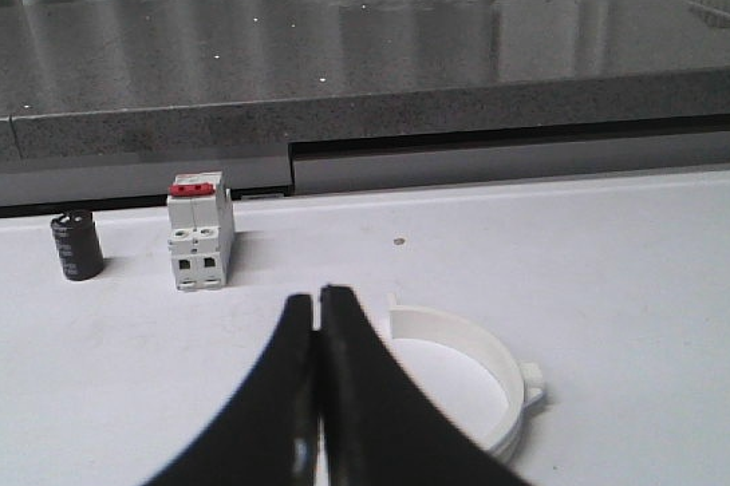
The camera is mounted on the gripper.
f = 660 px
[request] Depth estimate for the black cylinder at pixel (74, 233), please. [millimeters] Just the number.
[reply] 483
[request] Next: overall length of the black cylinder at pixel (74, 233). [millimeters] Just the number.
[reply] 52
